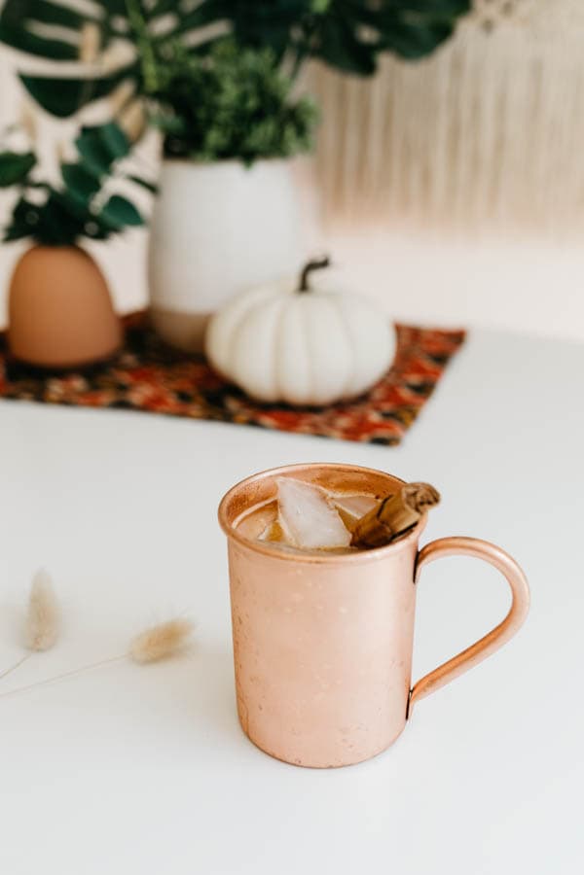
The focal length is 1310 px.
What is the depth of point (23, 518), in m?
0.747
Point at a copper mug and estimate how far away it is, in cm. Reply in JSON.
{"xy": [336, 630], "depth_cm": 56.5}
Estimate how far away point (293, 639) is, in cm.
56.7
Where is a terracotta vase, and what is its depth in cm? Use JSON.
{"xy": [60, 309], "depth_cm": 93.7}
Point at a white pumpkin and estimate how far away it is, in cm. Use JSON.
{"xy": [301, 342], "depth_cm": 86.4}
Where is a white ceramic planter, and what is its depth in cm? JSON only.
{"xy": [217, 239], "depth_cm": 95.6}
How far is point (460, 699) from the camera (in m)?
0.613
